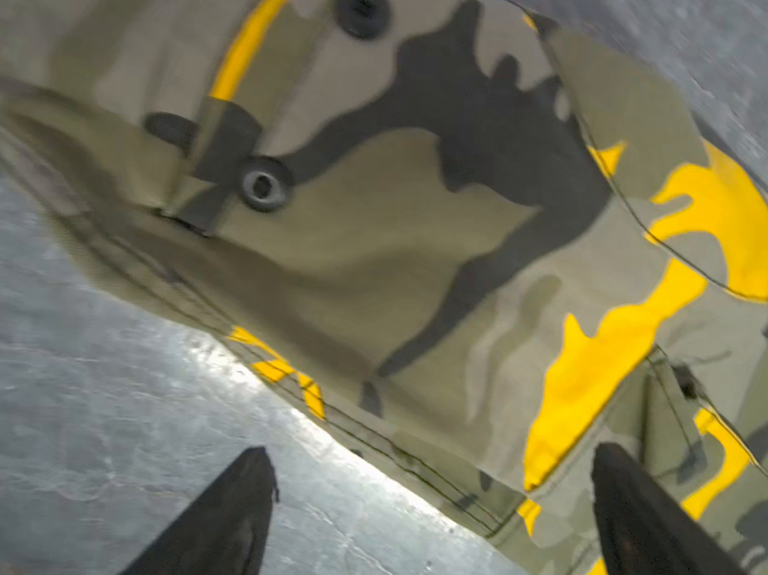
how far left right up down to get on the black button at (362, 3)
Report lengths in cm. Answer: Left by 2.0 centimeters, up by 9.3 centimeters
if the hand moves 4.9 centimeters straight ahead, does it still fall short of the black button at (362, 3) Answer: Yes
